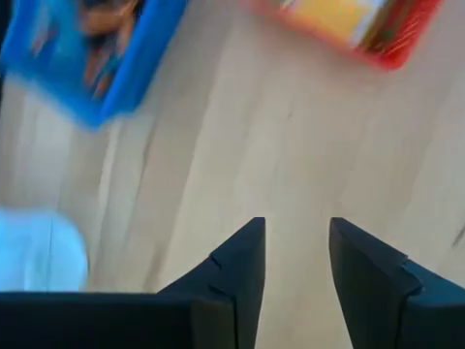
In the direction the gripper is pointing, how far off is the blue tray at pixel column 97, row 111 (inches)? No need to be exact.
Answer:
7 in.
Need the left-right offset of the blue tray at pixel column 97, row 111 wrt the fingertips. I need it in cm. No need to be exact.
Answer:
Left 16 cm.
